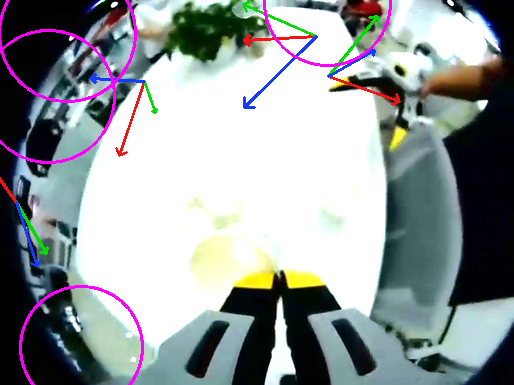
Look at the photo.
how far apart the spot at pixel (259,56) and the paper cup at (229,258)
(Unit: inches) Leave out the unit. 28.9
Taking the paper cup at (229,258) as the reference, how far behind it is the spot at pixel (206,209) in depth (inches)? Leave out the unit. 7.1
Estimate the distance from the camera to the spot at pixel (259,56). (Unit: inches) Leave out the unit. 20.3
